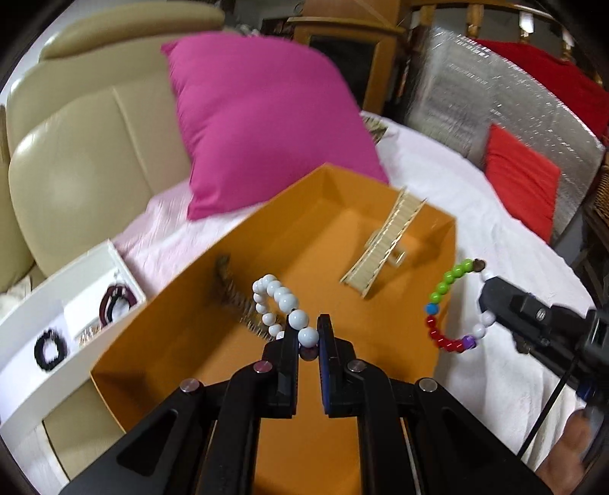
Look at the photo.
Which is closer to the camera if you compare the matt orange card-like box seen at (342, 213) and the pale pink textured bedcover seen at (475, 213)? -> matt orange card-like box
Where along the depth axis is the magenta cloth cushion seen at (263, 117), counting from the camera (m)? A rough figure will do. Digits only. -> 0.26
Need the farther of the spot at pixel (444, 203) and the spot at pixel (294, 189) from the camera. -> spot at pixel (444, 203)
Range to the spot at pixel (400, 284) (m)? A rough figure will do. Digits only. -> 0.25
